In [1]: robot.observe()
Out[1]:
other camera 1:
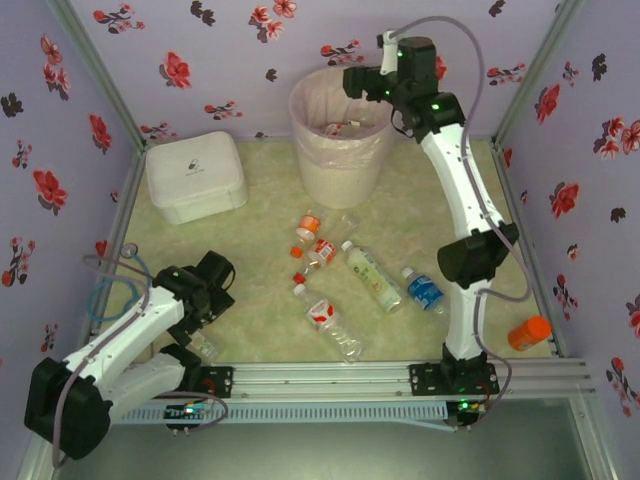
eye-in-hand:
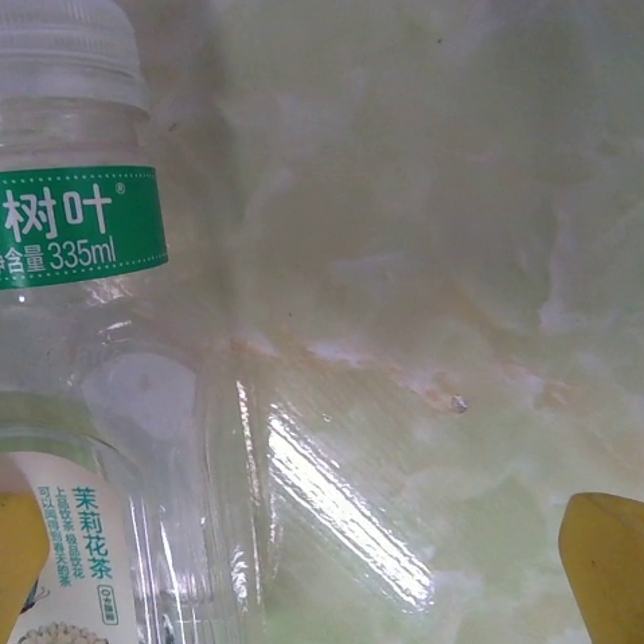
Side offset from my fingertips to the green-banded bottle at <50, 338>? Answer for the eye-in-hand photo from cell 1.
Left 1.7in
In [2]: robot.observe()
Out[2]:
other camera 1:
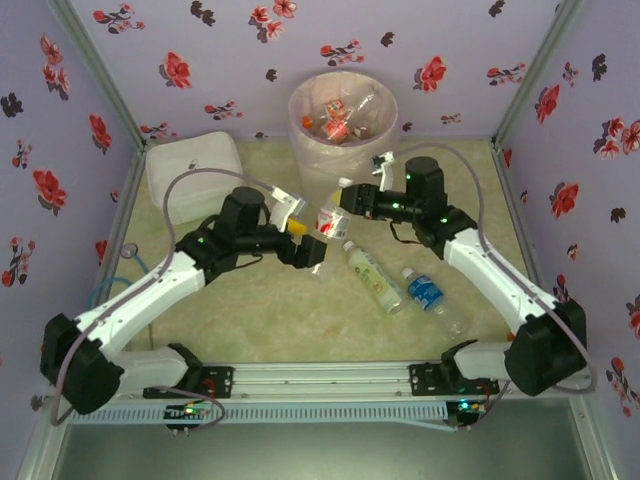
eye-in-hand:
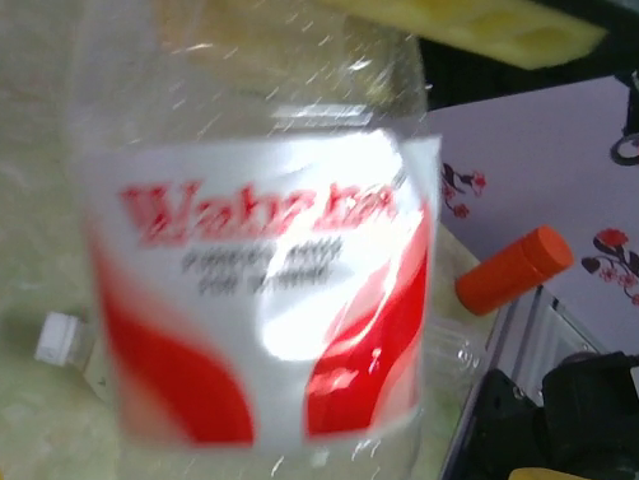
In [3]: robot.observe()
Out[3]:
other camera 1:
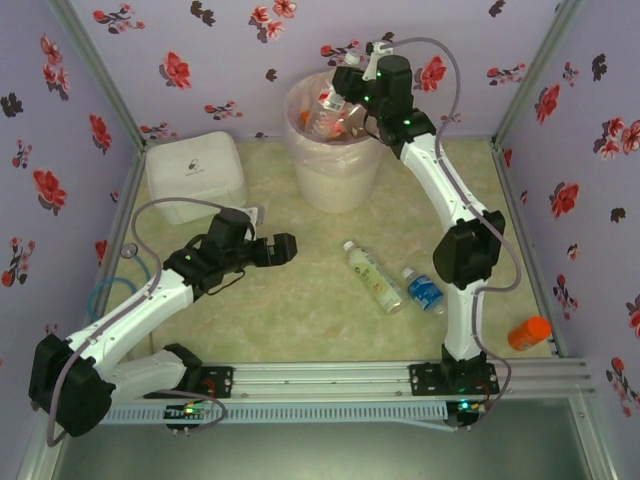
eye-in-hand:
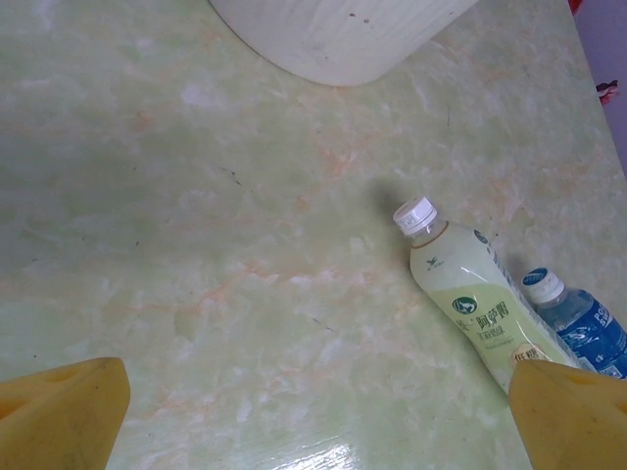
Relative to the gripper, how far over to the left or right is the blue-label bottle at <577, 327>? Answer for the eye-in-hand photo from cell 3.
Right 9.2in
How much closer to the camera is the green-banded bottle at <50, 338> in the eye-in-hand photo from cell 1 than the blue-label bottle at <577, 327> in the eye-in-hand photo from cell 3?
9.9in
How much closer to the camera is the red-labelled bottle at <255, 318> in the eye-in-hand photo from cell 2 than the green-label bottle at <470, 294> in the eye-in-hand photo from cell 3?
8.2in
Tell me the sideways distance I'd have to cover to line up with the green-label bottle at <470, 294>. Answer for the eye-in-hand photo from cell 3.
Right 4.4in
